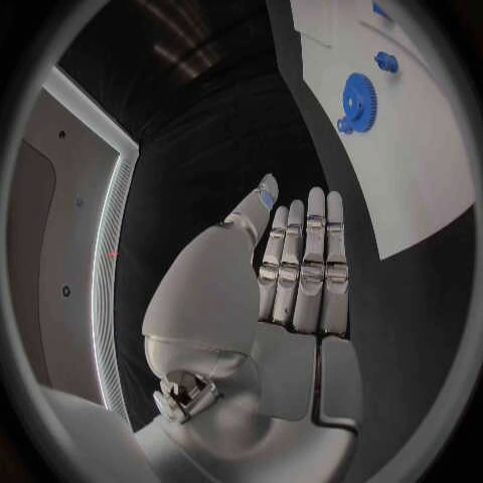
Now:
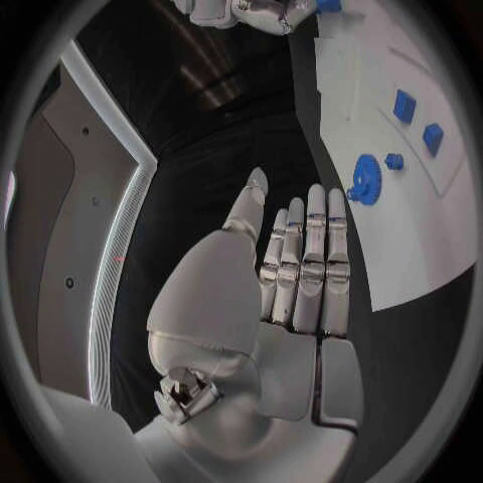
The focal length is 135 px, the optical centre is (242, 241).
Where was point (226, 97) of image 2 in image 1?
[204, 66]
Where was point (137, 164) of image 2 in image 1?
[118, 154]
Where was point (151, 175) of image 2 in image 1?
[133, 162]
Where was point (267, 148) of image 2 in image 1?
[250, 111]
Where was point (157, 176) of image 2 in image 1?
[140, 161]
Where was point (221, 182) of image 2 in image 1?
[205, 153]
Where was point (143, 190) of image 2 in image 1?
[127, 179]
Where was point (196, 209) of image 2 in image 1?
[182, 185]
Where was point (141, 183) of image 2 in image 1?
[124, 173]
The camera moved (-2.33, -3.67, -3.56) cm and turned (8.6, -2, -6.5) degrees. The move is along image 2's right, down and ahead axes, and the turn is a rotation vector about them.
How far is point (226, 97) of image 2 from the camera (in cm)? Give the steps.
Same point in image 1: (204, 66)
Lens distortion: too large to triangulate
Estimated depth ~ 90.9 cm
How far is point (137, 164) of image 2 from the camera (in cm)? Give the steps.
Same point in image 1: (118, 154)
Lens distortion: too large to triangulate
Estimated depth ~ 118.8 cm
